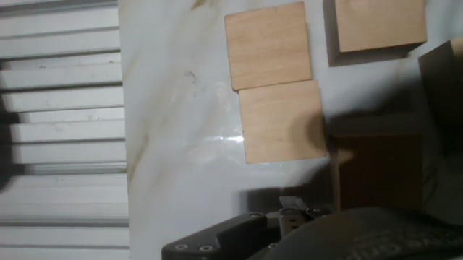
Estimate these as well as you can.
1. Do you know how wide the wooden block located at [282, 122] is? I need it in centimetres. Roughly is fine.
5
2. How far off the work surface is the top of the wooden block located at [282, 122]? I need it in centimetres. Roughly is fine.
5
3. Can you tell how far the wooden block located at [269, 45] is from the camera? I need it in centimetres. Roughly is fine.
20
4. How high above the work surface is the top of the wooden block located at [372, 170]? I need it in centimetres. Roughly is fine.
5
